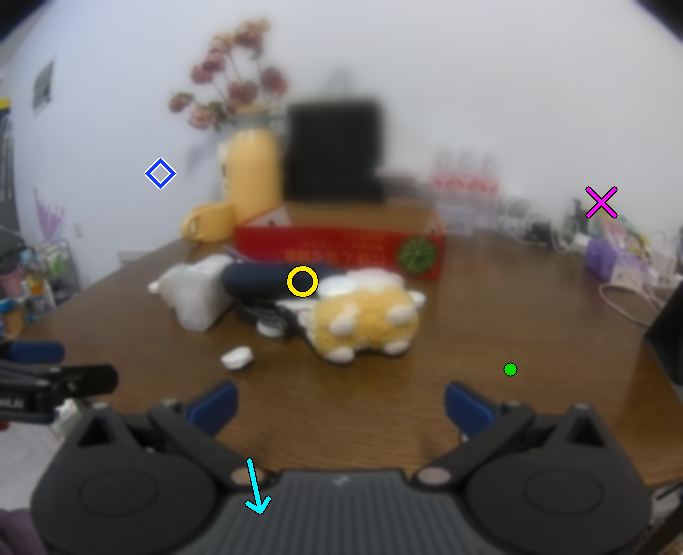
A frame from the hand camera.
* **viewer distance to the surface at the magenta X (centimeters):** 64.5
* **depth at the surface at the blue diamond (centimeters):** 100.5
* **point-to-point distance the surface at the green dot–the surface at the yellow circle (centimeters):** 22.7
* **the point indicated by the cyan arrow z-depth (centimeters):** 4.4
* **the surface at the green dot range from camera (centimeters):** 27.0
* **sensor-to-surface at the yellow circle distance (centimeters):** 32.7
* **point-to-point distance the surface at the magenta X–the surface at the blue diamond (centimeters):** 150.7
